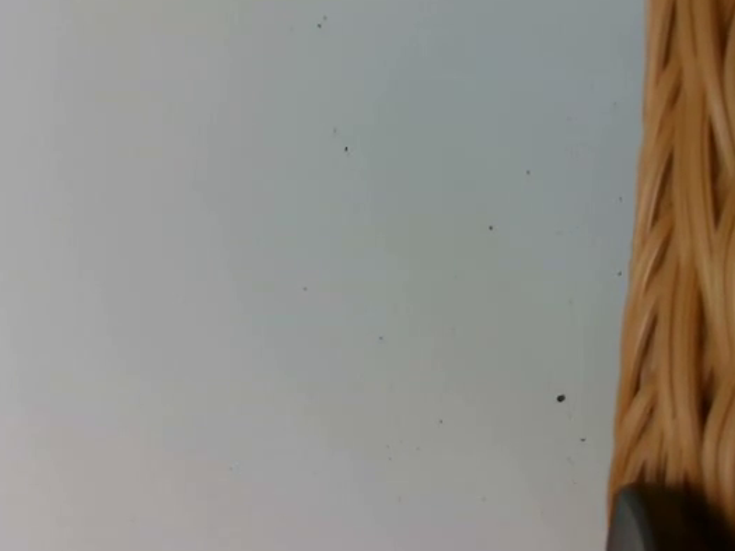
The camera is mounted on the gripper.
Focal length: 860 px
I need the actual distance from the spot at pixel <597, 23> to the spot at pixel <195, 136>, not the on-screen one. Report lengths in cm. Roughly 14.4 cm
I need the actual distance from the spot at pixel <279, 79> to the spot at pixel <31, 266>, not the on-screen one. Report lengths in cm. Roughly 9.2 cm
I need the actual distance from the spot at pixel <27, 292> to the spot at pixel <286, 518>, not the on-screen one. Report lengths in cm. Roughly 9.2 cm
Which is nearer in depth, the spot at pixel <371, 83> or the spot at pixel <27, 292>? The spot at pixel <27, 292>
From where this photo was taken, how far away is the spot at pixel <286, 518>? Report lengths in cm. Roughly 23.4 cm
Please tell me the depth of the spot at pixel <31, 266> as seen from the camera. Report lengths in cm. Roughly 23.6 cm
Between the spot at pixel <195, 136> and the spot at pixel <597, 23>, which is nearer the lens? The spot at pixel <195, 136>
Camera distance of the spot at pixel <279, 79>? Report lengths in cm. Roughly 26.8 cm
